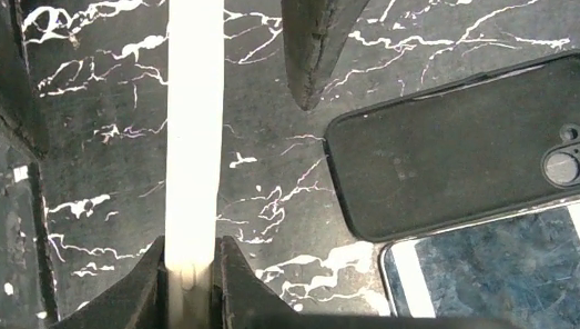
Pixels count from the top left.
Operator: How far does the camera sit from point (10,7)?
1: 322 mm 2: 215 mm 3: 482 mm
Robot: 1
Operator: Measure point (468,61) to point (488,198), straight line.
1: 132 mm 2: 30 mm 3: 49 mm 4: 80 mm
Robot: 4
Operator: What's the depth to point (257,50)?
1: 304 mm 2: 31 mm 3: 67 mm 4: 143 mm
Robot: 1
Operator: Can you tell how far point (468,61) is from the camera?
1: 297 mm 2: 1058 mm 3: 560 mm 4: 157 mm
Robot: 1
Operator: depth of point (257,185)
1: 495 mm 2: 1485 mm 3: 286 mm 4: 857 mm
Robot: 3
Operator: Checking: how far is point (121,160) from point (257,50)?
1: 53 mm 2: 110 mm
Robot: 2
